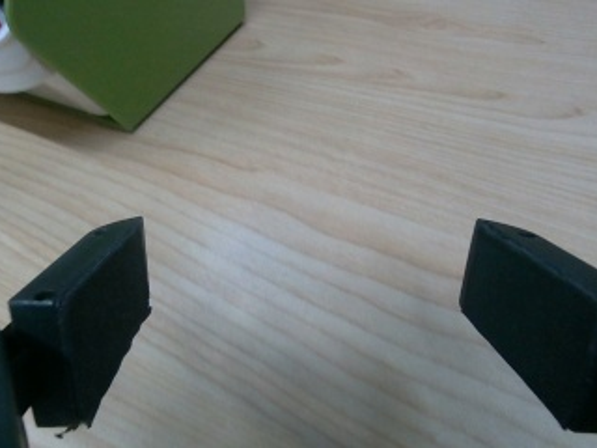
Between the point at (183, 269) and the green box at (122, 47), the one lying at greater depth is the green box at (122, 47).
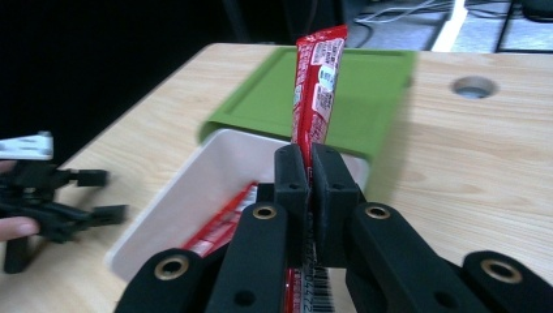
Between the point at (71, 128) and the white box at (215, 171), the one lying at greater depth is the point at (71, 128).
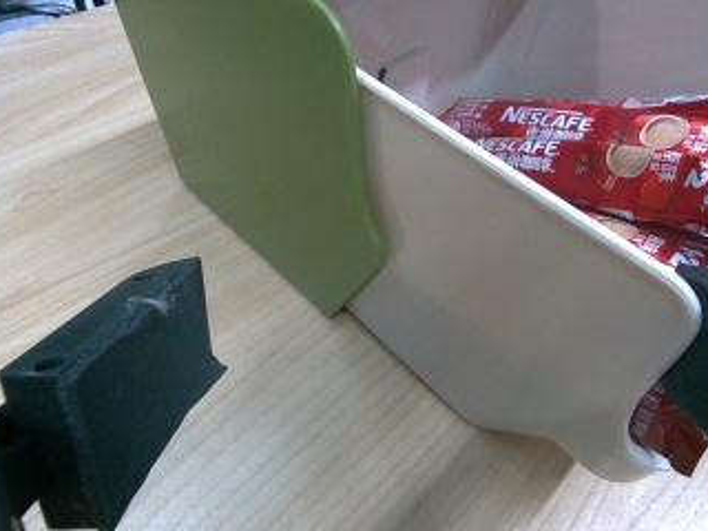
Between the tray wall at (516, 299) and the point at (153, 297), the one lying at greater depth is the tray wall at (516, 299).
